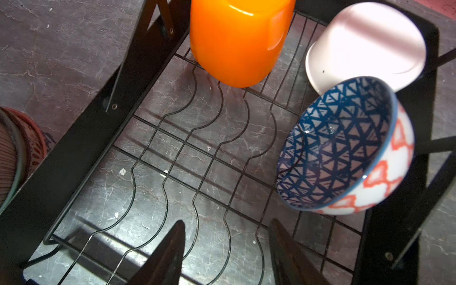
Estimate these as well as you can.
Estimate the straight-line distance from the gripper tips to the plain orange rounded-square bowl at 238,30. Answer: The plain orange rounded-square bowl at 238,30 lies roughly 143 millimetres from the fingertips.
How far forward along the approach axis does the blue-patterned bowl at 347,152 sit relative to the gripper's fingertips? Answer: The blue-patterned bowl at 347,152 lies ahead of the gripper tips, along the gripper axis, by 80 millimetres.
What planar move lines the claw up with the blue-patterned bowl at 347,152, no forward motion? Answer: The sideways and vertical offset from the gripper's axis to the blue-patterned bowl at 347,152 is 125 millimetres right and 3 millimetres up.
